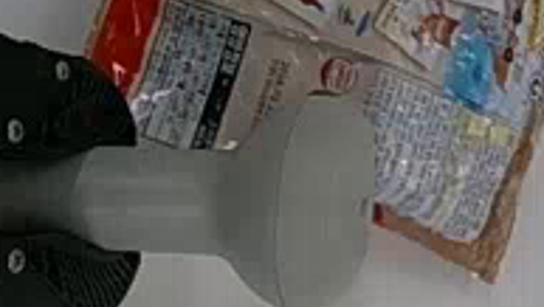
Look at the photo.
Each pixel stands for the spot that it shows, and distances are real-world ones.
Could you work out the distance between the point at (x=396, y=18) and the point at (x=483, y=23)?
It's about 1.8 in.
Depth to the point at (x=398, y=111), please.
Depth: 10.3 in.
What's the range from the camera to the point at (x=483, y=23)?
Around 10.9 in.
